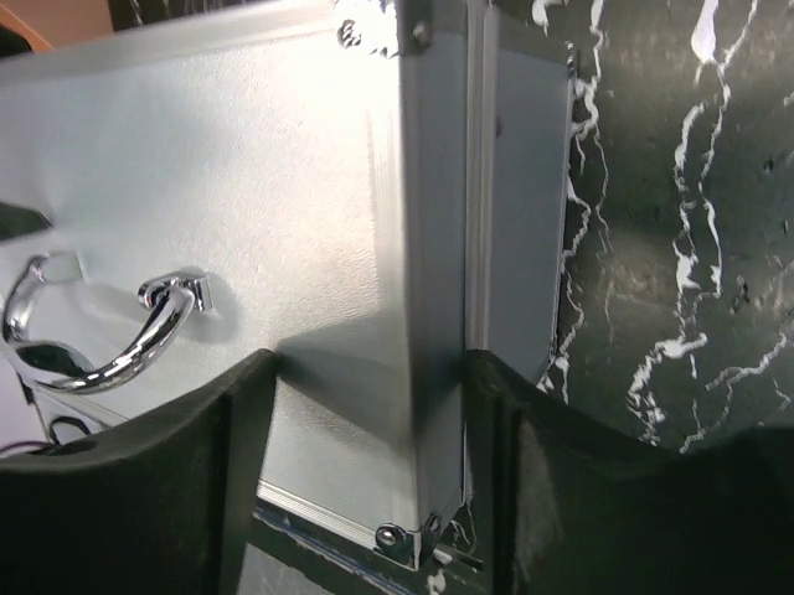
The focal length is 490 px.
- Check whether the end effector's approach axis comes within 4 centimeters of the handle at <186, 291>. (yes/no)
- No.
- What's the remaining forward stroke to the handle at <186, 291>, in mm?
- 20 millimeters.
